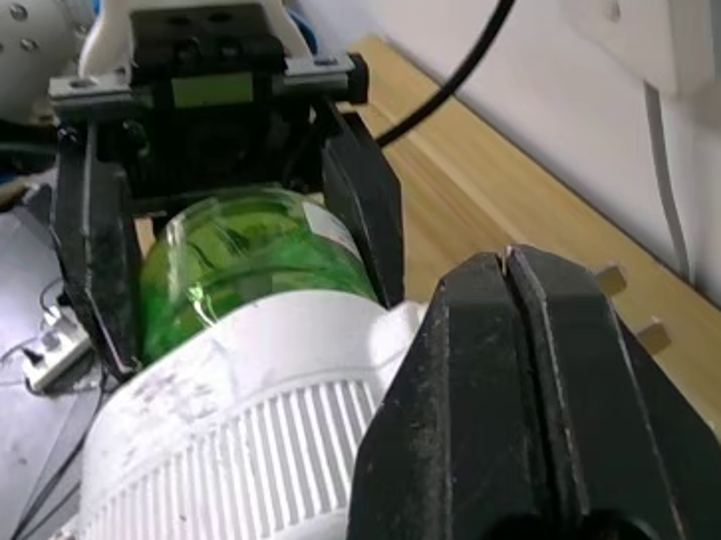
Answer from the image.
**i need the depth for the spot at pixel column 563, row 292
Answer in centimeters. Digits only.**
7.8

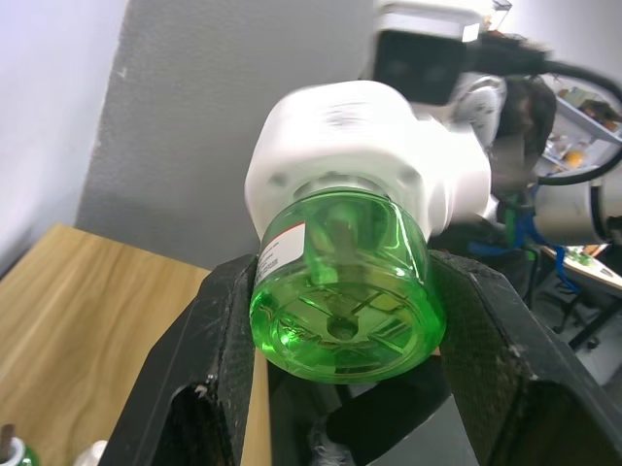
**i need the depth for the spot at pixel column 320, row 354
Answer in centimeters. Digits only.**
9.2

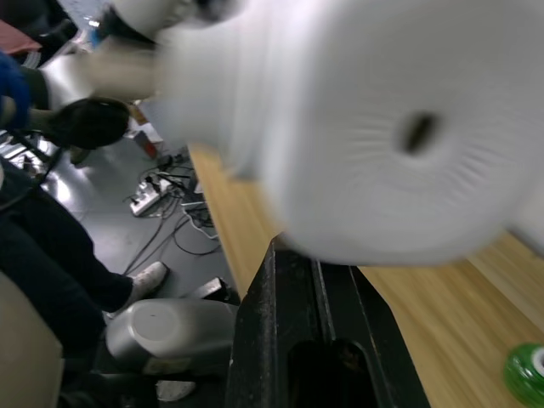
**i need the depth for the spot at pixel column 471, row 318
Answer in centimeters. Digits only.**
31.6

